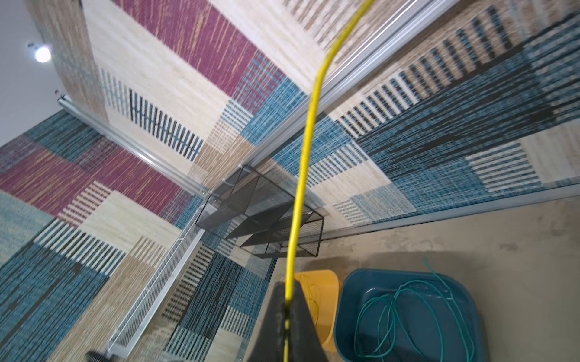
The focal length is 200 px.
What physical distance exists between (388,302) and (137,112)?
804 millimetres

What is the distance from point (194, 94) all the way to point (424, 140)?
0.50 metres

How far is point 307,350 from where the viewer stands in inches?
2.31

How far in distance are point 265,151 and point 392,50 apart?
30.6cm

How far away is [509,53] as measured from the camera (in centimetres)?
26.2

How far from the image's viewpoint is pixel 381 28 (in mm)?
248

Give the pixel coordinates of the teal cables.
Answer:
(392, 310)

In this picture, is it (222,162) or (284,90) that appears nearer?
(284,90)

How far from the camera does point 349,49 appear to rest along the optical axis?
314 millimetres

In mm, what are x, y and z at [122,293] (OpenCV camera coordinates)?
(-515, 337, 639)

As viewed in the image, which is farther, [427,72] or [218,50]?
[218,50]

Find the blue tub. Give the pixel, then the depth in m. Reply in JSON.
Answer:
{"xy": [345, 301], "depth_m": 0.462}

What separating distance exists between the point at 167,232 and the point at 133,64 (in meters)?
0.53

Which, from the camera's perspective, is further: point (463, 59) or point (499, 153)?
point (499, 153)

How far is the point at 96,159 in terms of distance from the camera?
0.70 meters

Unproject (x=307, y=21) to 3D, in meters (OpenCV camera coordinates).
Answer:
(0.030, -0.218, 0.303)

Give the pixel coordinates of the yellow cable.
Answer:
(309,131)

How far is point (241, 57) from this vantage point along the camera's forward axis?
1.231ft

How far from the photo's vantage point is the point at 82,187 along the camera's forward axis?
658mm

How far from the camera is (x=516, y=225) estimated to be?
1.152 ft
